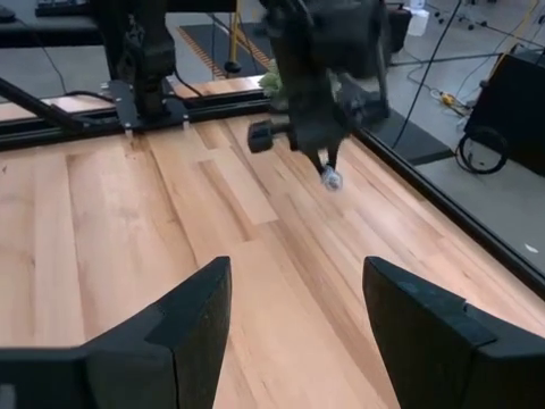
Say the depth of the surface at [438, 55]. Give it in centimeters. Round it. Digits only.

383

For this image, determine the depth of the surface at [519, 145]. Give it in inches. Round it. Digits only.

89

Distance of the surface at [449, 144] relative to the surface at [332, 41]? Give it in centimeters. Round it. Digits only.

239

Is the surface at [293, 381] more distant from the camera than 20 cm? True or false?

True.

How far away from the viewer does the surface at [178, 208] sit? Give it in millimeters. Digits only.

544

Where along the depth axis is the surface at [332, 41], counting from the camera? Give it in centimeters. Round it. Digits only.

37

